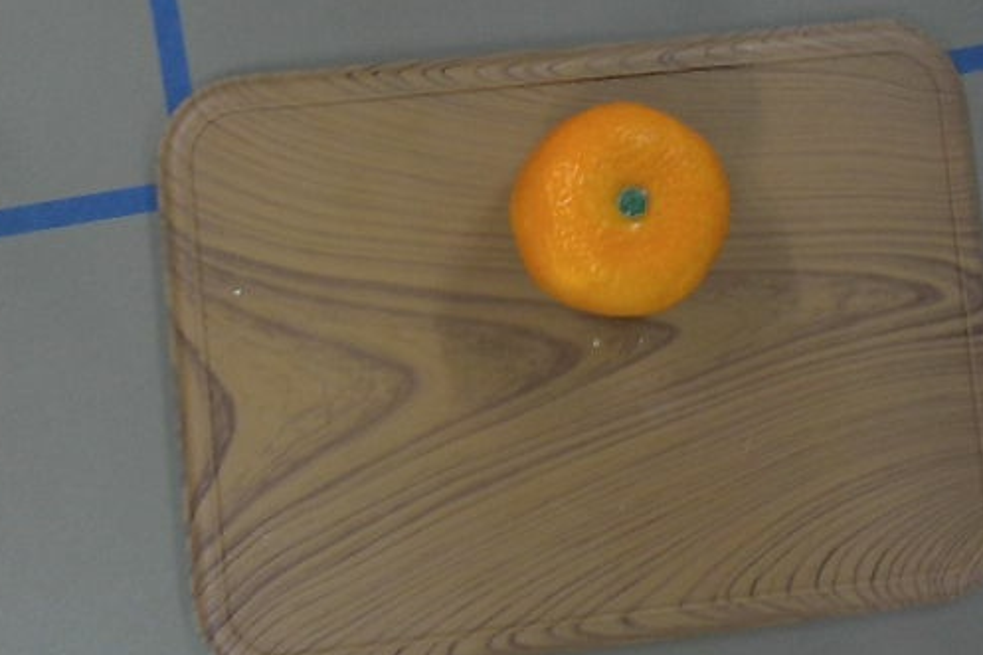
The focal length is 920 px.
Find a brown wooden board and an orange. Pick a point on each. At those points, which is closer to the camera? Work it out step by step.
Brown wooden board: at (447, 467), depth ≈ 32.8 cm
Orange: at (620, 196), depth ≈ 28.6 cm
Compare the depths: 28.6 < 32.8
Closer to the camera: orange
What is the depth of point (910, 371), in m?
0.340
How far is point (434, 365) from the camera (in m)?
0.329
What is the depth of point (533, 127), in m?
0.334
